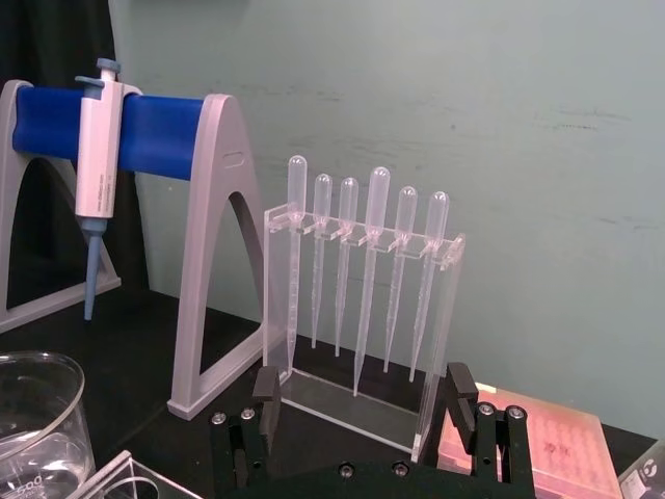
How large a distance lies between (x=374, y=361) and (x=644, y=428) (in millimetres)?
540

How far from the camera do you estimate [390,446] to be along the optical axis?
354 millimetres

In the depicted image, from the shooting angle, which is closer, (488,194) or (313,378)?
(313,378)

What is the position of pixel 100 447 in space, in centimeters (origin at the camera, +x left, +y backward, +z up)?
(19.7, -34.5, -16.8)

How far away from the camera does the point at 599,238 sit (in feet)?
1.993

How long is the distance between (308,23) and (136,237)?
1.926ft

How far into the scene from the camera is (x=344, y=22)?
0.646 metres

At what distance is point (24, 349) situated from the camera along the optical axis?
1.469 ft

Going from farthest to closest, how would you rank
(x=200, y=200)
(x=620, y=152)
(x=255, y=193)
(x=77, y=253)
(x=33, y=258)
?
(x=77, y=253) > (x=33, y=258) > (x=620, y=152) > (x=255, y=193) > (x=200, y=200)

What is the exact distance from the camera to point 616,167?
0.568m

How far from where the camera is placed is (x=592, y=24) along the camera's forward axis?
1.718ft

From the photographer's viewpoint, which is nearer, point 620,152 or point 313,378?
point 313,378

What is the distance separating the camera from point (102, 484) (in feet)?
0.700

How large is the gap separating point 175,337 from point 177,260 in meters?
0.505

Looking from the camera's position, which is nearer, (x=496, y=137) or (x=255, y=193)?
(x=255, y=193)

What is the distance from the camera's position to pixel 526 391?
738mm

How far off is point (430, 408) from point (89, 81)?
0.395 meters

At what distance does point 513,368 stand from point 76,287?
0.721m

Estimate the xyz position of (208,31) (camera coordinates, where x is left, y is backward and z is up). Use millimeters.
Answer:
(228, -750, 404)

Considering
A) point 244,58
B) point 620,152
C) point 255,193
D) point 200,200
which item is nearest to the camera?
point 200,200

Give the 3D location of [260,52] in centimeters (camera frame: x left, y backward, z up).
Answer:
(12.7, -72.1, 35.1)

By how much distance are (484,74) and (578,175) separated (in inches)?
7.86

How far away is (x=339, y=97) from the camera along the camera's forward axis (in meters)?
0.688
